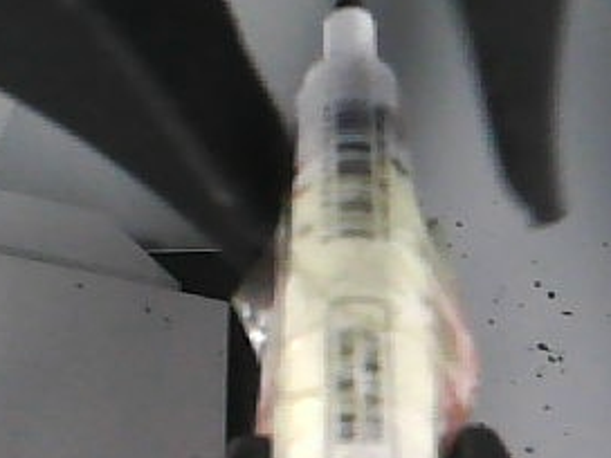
Depth check: is the surface at [266, 414] in front of the surface at [297, 52] from the camera's point of view?
(a) Yes
(b) No
-> (a)
please estimate depth for the marker located at [356, 355]
(a) 10.4 cm
(b) 18.5 cm
-> (a)
How far does the camera sit from the surface at [461, 104]?
(a) 65.0 cm
(b) 216.0 cm
(c) 35.6 cm
(d) 118.5 cm
-> (d)
Estimate the distance between the camera and the surface at [230, 30].
(a) 6.2 cm
(b) 21.4 cm
(c) 11.6 cm
(d) 39.8 cm
-> (c)
How far is the surface at [506, 411] from me, looking through this camera?
(a) 153.4 cm
(b) 108.5 cm
-> (b)
In the actual world, the marker located at [356, 355] is how far from the surface at [230, 30]?
(a) 1.6 cm
(b) 2.4 cm
(c) 1.0 cm
(d) 3.7 cm
-> (d)
